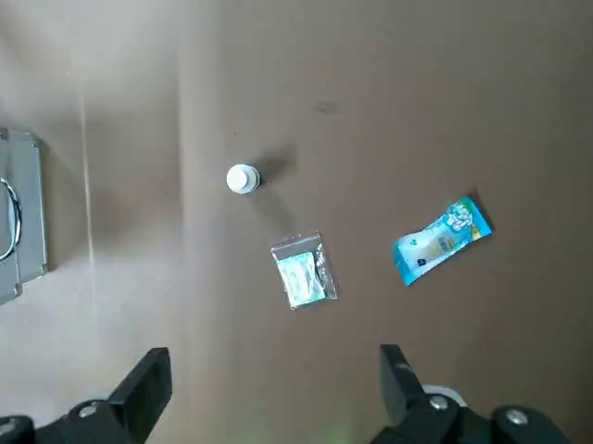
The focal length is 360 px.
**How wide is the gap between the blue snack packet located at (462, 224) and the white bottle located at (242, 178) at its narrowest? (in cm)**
25.7

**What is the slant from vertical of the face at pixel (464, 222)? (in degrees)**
87

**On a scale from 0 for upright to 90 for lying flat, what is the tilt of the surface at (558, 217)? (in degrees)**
90

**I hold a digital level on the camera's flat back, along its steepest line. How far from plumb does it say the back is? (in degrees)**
83

